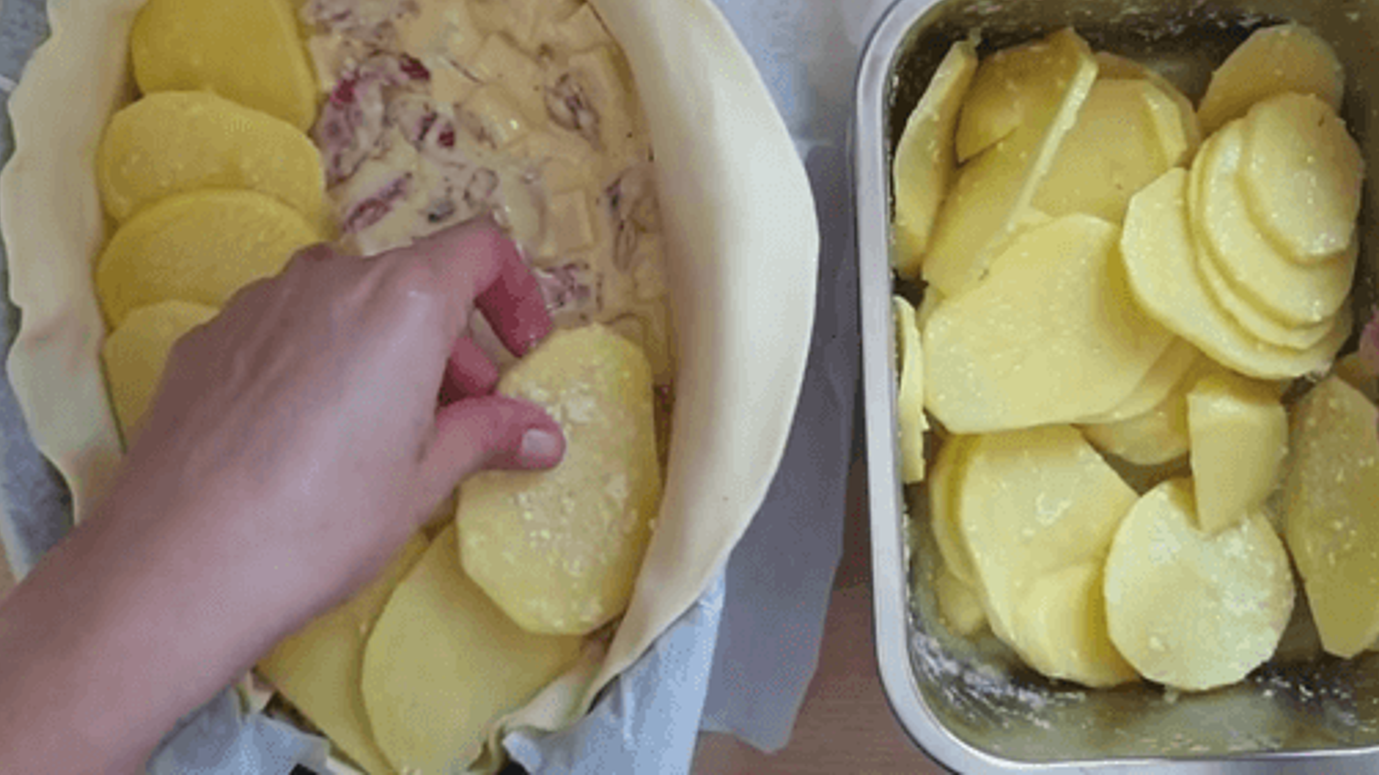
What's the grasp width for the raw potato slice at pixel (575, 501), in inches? 2 in
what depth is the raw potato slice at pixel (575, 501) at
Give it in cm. 73 cm
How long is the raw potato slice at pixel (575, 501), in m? 0.09 m
